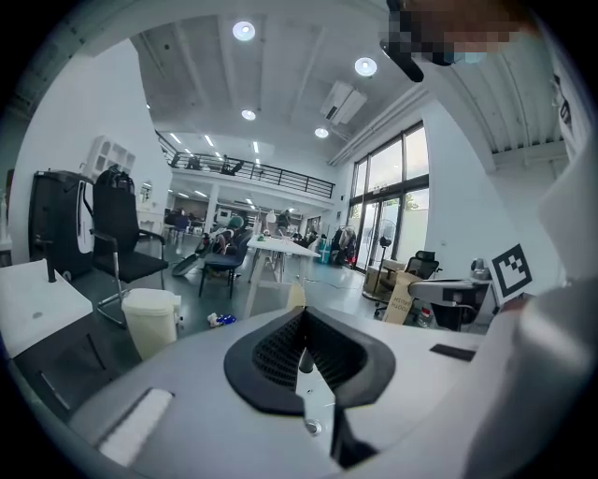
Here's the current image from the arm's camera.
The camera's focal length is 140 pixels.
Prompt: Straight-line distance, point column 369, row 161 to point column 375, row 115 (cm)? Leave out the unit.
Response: 161

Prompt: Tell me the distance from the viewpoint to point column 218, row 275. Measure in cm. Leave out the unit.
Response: 196

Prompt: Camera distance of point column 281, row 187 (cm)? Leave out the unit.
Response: 558

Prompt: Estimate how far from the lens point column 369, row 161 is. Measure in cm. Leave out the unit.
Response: 451

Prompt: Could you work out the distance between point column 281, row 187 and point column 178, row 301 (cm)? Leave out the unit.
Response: 554

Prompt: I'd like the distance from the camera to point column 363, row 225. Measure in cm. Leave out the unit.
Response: 450

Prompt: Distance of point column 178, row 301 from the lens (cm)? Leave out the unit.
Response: 58

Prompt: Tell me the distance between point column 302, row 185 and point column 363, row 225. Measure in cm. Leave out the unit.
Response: 316

